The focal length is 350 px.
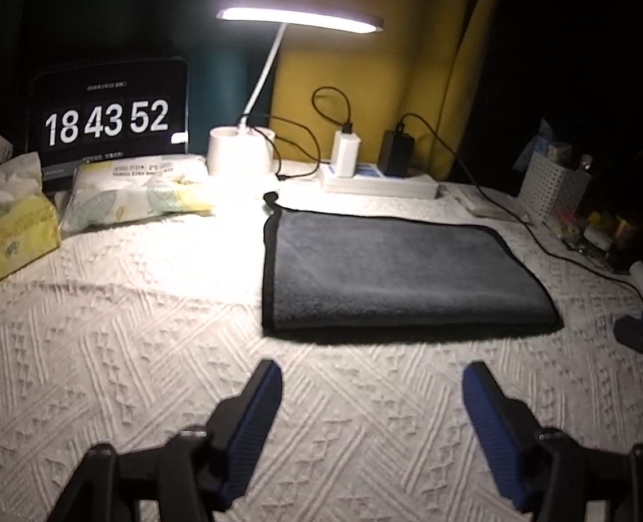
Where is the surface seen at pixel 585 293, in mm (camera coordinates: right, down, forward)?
(356, 40, 369)

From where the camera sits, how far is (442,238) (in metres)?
0.409

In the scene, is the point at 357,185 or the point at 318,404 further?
the point at 357,185

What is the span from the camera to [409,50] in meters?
0.440

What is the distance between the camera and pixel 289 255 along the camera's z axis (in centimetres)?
31.3

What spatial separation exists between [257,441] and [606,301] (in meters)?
0.495

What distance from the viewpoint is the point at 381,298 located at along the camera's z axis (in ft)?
0.918

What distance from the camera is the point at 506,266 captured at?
1.205 ft

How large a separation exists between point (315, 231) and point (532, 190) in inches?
18.10

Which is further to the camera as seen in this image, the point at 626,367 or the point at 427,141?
the point at 427,141

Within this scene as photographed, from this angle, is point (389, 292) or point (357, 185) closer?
point (389, 292)

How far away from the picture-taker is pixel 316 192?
0.492m

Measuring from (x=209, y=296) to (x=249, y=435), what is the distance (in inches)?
8.72

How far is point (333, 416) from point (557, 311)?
11.02 inches

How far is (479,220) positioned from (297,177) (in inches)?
11.53

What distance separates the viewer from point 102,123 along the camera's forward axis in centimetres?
38.4

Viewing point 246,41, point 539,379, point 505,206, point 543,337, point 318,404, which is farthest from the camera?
point 505,206

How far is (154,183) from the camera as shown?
0.357 meters

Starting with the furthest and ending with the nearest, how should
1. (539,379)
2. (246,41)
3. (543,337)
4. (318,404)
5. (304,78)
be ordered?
(304,78) > (246,41) > (543,337) > (539,379) > (318,404)

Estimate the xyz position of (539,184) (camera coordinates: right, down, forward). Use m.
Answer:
(0.400, -0.150, 0.543)

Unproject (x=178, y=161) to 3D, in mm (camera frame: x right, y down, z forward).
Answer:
(-188, -130, 411)

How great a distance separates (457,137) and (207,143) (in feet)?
1.378

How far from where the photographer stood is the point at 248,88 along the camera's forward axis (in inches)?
18.69
